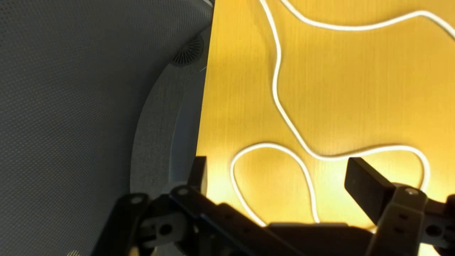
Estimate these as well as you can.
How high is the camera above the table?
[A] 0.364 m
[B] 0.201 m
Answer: A
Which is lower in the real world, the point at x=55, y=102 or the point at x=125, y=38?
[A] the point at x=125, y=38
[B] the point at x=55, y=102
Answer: A
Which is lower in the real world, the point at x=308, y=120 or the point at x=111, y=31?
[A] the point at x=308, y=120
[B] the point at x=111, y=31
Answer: A
